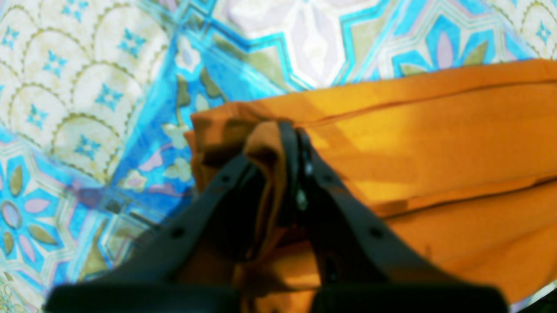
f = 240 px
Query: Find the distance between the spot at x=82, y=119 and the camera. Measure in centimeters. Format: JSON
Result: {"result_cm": 11.9}
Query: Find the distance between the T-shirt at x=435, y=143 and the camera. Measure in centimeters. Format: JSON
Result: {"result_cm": 11.5}
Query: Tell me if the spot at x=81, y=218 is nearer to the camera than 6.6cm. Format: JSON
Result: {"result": false}
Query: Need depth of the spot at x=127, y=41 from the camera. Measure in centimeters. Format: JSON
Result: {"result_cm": 11.2}
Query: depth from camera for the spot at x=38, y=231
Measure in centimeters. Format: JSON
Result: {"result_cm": 13.2}
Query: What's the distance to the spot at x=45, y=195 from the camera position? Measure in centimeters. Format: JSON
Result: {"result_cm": 12.8}
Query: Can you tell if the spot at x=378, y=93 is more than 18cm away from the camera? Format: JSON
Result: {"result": false}
